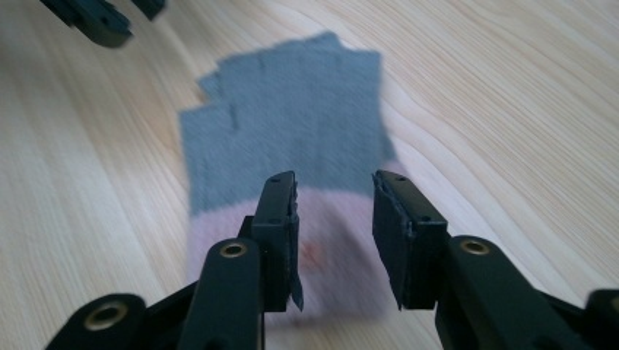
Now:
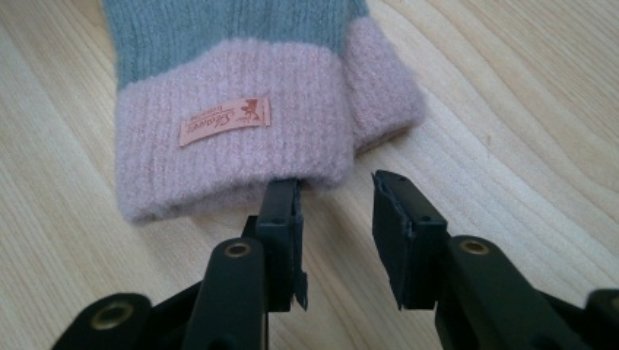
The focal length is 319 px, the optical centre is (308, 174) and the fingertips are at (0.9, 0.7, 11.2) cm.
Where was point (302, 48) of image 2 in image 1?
[346, 194]
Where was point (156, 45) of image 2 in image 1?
[224, 178]
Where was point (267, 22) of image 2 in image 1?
[319, 171]
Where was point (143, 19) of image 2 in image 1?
[214, 155]
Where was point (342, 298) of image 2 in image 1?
out of view
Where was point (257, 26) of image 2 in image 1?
[310, 175]
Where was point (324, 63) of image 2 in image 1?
[364, 209]
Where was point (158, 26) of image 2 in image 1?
[226, 162]
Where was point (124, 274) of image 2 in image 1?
out of view
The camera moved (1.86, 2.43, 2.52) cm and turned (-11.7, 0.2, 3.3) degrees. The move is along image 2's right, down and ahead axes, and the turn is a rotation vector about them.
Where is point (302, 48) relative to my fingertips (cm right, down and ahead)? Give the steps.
Match in image 1: (346, 194)
Lens distortion: small
Without the rotation = (346, 194) rotated by (11.7, -0.2, -3.3) degrees = (344, 126)
Disparity in y = 126 - 48 = 78 px
Pixels from centre = 126 - 174 = -48 px
Depth = (focal length * move down - pixels from centre * move ahead) / disparity = (319 * 2.43 - (-48) * 2.52) / 78 = (775.17 - (-120.96)) / 78 = 896.13 / 78 = 11.5 cm
Right of the camera = (x - centre x) * depth / focal length = (302 - 308) * 11.5 / 319 = -0.2 cm
Down from the camera = (y - centre y) * depth / focal length = (48 - 174) * 11.5 / 319 = -4.5 cm
Offset = (right, down, depth) - fingertips = (-0.2, -4.5, 11.5) - (0.9, 0.7, 11.2) = (-1.1, -5.2, 0.3) cm
Between the fingers? no
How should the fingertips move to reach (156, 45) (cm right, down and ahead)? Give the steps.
Match in image 1: (224, 178)
Lens distortion: small
Without the rotation = (224, 178) rotated by (11.7, -0.2, -3.3) degrees = (220, 117)
Disparity in y = 117 - 45 = 72 px
Pixels from centre = 117 - 174 = -57 px
Depth = (focal length * move down - pixels from centre * move ahead) / disparity = (319 * 2.43 - (-57) * 2.52) / 72 = (775.17 - (-143.64)) / 72 = 918.81 / 72 = 12.8 cm
Right of the camera = (x - centre x) * depth / focal length = (156 - 308) * 12.8 / 319 = -6.1 cm
Down from the camera = (y - centre y) * depth / focal length = (45 - 174) * 12.8 / 319 = -5.2 cm
Offset = (right, down, depth) - fingertips = (-6.1, -5.2, 12.8) - (0.9, 0.7, 11.2) = (-7.0, -5.9, 1.6) cm
Between the fingers? no
